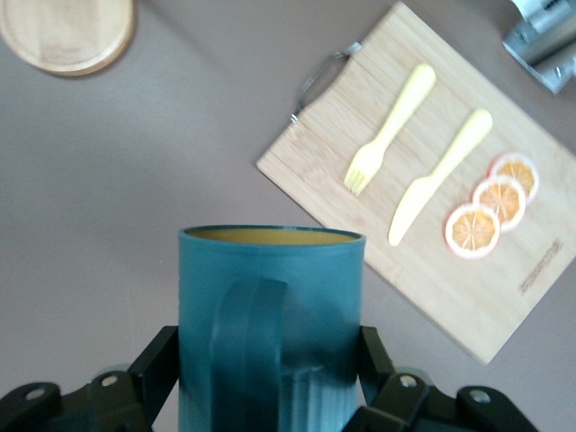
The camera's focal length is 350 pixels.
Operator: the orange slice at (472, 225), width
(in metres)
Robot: 0.060
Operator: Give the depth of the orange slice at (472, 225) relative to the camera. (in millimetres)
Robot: 369
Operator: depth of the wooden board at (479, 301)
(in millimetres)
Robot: 375
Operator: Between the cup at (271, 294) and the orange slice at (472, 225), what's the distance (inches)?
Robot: 13.1
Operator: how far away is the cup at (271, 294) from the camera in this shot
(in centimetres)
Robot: 10.2
